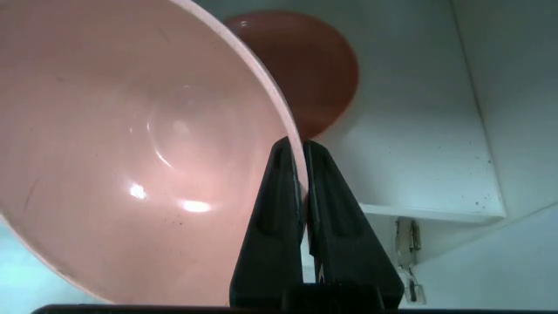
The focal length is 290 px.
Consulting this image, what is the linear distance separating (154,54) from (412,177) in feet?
0.614

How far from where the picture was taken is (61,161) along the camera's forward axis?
5.97 inches

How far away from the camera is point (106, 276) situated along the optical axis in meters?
0.150

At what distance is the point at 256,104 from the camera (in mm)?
132

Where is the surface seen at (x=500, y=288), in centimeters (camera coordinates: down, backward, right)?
(8.8, -19.3, 15.0)

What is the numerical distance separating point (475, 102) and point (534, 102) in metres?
0.071

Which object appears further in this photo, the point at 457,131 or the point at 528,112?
the point at 457,131

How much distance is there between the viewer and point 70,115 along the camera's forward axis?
151 millimetres

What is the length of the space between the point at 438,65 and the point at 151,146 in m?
0.262

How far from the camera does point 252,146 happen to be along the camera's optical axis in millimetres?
146

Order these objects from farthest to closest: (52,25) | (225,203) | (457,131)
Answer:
(457,131) → (225,203) → (52,25)

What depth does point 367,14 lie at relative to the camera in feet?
1.051

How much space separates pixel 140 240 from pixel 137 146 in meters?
0.053

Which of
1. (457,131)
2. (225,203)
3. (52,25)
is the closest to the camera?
(52,25)

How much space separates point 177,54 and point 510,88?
0.701 feet

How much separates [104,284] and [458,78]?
30.9 centimetres

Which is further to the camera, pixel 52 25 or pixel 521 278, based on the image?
pixel 521 278

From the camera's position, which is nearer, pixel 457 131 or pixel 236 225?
pixel 236 225

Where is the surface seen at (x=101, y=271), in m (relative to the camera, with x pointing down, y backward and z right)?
(0.060, -0.151, -0.093)

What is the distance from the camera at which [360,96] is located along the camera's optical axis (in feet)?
0.843

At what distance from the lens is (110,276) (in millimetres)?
151

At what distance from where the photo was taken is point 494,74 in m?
0.212

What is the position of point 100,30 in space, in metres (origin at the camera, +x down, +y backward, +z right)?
(-0.057, -0.127, -0.079)
